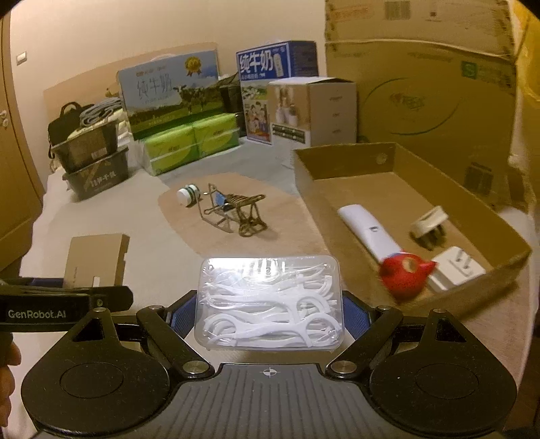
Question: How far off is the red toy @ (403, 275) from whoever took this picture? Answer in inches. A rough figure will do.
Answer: 7 inches

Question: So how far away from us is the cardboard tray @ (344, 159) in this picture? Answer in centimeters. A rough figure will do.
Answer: 43 centimeters

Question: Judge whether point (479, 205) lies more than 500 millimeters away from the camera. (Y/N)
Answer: N

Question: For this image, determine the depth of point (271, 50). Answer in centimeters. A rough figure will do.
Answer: 48 centimeters

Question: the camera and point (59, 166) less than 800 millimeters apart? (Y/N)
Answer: N

